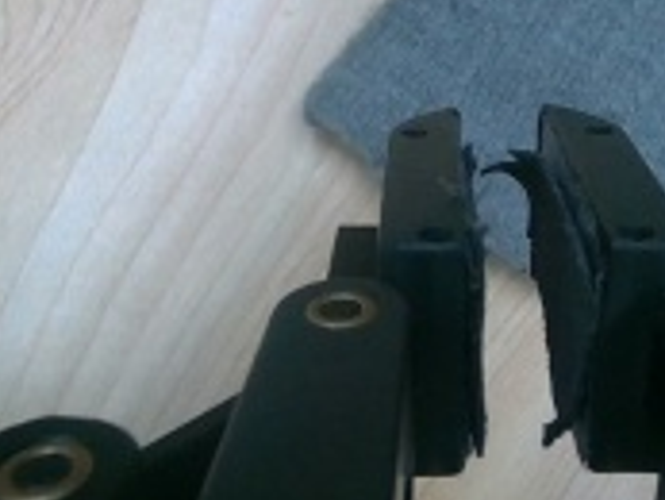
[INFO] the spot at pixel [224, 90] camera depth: 19.7 cm
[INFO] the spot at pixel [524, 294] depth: 18.1 cm
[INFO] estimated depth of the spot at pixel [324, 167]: 19.1 cm
